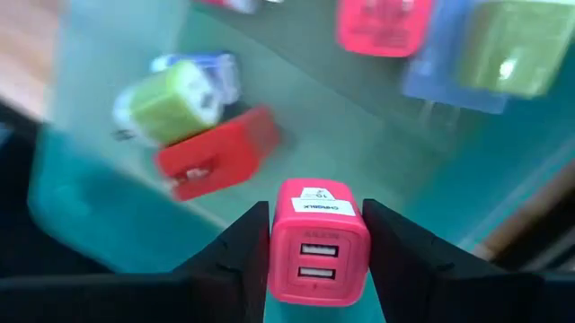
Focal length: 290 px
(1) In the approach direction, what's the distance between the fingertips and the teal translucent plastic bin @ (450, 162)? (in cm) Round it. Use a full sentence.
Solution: The forward offset of the teal translucent plastic bin @ (450, 162) from the gripper's fingertips along the tool axis is 8 cm.
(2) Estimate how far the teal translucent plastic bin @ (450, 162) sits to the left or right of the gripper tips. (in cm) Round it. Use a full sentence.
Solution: The lateral shift required before the jaws line up with the teal translucent plastic bin @ (450, 162) is 9 cm to the right.
